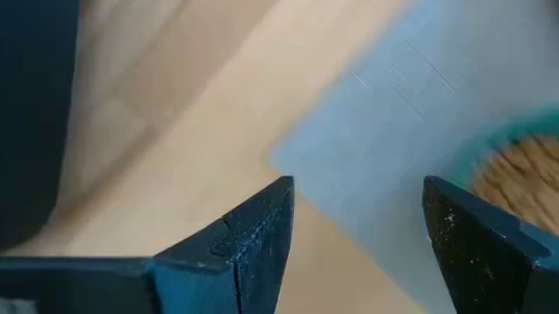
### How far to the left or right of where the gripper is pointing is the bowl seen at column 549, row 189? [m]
0.126 m right to line up with the bowl seen at column 549, row 189.

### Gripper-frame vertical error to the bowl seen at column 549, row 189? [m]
The up/down offset of the bowl seen at column 549, row 189 from the tool axis, in the tool frame, is 0.049 m down.

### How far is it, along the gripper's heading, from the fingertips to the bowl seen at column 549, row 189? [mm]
Around 85 mm forward.

